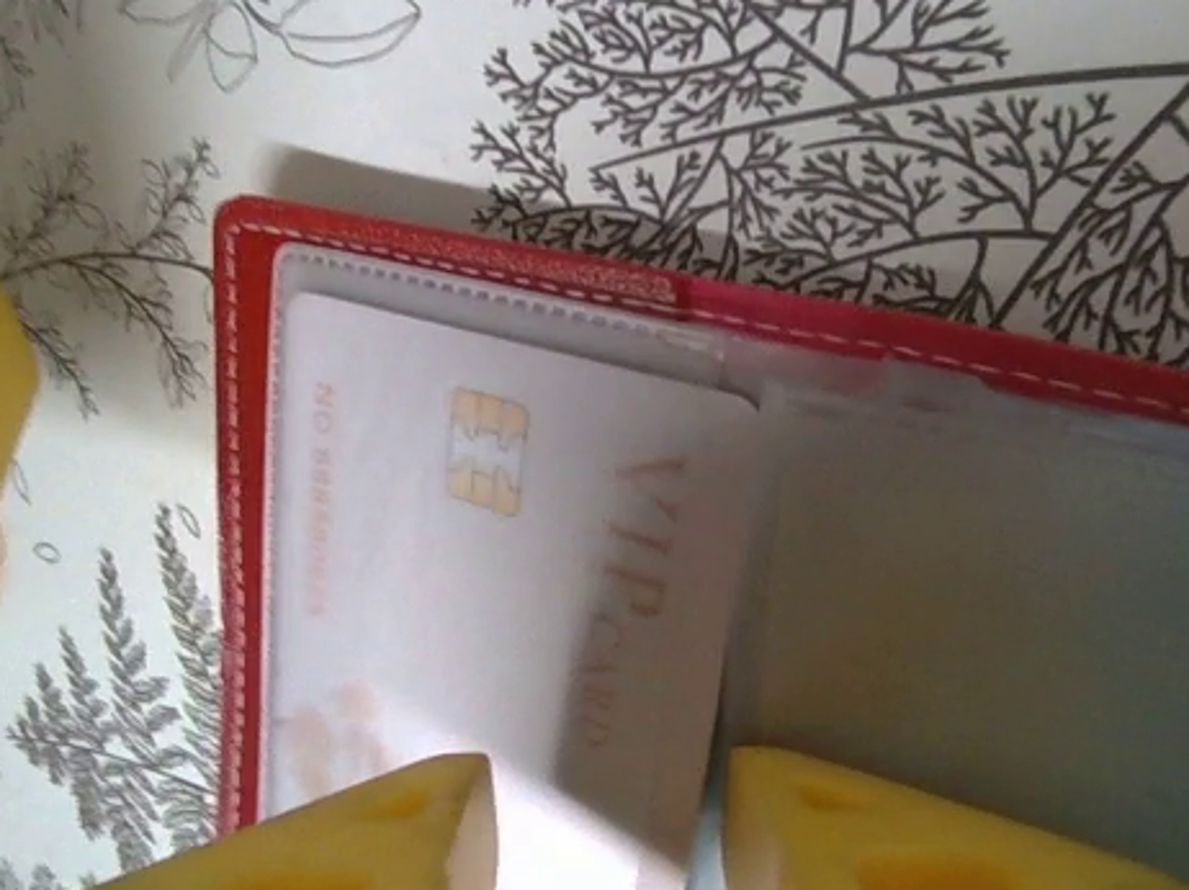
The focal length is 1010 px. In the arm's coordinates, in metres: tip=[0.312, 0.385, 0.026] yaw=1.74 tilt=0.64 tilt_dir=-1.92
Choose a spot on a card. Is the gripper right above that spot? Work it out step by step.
Card: at (518, 518)
Going straight down, the gripper lands at: (640, 775)
Offset right in the picture ≈ -0.012 m
Offset up in the picture ≈ 0.024 m
Picture right, in the arm's axes = (cos(yaw), sin(yaw)) = (cos(1.74), sin(1.74)) = (-0.168, 0.986)
Picture up, in the arm's axes = (-sin(yaw), cos(yaw)) = (-0.986, -0.168)
Move = offset right × picture right + offset up × picture up = -0.012 × (-0.168, 0.986) + 0.024 × (-0.986, -0.168) = (-0.022, -0.016) m
Target = tip + move = (0.312, 0.385) + (-0.022, -0.016) = (0.290, 0.369) m
Length of the move = √((-0.022)² + (-0.016)²) = 0.027 m
Lined up (within 0.02 m)? 0.027 ≥ 0.02, so no
